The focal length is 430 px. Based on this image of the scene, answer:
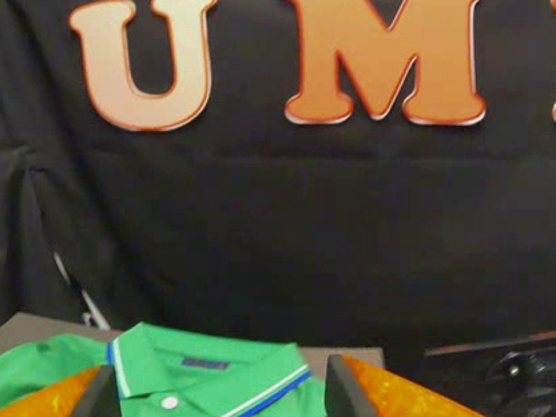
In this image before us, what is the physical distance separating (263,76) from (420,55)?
0.31m

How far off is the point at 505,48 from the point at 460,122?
0.21 meters

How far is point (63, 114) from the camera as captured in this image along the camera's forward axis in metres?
0.87

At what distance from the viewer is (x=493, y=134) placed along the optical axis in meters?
0.79

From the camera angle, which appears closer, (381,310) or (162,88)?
(162,88)

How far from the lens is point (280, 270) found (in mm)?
964

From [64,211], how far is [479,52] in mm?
1011

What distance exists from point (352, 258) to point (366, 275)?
6.0 cm

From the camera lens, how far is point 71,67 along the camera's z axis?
81.0 cm

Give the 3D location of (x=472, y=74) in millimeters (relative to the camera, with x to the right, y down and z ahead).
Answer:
(393, -292, 749)

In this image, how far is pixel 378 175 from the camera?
0.85m

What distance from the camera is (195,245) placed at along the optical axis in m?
0.97

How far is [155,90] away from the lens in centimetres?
81.9

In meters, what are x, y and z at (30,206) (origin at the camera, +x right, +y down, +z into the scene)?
(-0.576, 0.001, 0.890)

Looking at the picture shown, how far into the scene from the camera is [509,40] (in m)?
0.71

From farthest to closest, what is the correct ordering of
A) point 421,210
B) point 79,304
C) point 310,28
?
point 79,304 > point 421,210 > point 310,28

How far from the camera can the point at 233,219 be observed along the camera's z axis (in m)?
0.93

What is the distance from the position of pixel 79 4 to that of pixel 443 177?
0.87 m

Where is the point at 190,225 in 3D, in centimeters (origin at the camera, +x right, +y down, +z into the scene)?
(-19.4, 4.4, 94.9)

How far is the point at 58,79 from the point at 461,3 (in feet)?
2.87

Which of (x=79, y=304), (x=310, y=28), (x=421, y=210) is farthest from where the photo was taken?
(x=79, y=304)

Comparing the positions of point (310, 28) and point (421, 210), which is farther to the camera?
point (421, 210)

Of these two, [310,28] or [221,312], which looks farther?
[221,312]
